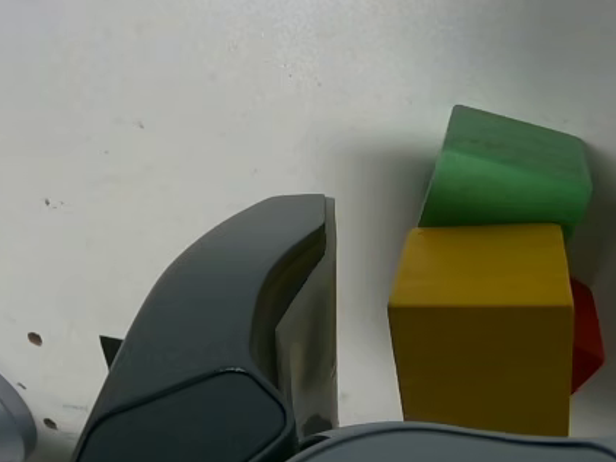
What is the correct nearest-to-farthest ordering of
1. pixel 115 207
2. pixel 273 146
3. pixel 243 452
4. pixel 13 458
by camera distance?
1. pixel 243 452
2. pixel 273 146
3. pixel 115 207
4. pixel 13 458

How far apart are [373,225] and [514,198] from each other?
0.229 feet

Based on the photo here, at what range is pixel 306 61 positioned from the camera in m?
0.187

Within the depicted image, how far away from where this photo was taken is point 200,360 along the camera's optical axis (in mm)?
78

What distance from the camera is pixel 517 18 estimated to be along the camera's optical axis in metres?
0.164

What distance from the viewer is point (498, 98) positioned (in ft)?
0.575

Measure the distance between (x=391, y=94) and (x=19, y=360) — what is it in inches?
9.79

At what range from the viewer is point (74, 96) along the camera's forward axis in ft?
0.711

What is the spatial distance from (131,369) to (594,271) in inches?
6.65

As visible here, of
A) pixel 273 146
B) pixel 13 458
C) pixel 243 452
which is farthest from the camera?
pixel 13 458

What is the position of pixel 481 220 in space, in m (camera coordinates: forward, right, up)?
(0.149, 0.045, 0.002)

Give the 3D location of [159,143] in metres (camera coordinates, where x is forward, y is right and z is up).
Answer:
(0.217, -0.056, 0.032)

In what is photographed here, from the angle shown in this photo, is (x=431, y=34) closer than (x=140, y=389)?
No

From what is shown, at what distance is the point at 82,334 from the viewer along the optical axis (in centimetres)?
28.3

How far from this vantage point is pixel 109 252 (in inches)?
9.84

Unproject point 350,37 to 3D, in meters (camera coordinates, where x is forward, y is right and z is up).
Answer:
(0.179, 0.013, 0.059)

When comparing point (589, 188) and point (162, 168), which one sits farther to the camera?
point (162, 168)

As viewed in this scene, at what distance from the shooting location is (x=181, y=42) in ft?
0.640

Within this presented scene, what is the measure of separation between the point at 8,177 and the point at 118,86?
0.075 metres

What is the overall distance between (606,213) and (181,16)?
0.499 feet

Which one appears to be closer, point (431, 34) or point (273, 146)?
point (431, 34)

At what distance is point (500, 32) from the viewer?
0.167m

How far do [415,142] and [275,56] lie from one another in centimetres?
5.3
